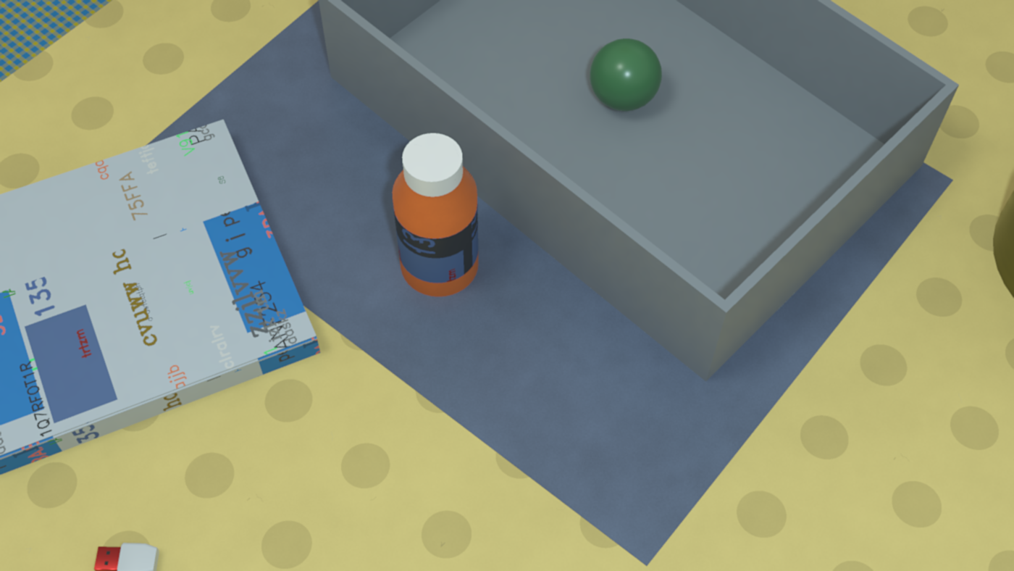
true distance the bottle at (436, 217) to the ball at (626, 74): 16.6 cm.
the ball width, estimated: 4.2 cm.
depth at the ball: 78.6 cm.
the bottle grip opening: 4.3 cm.
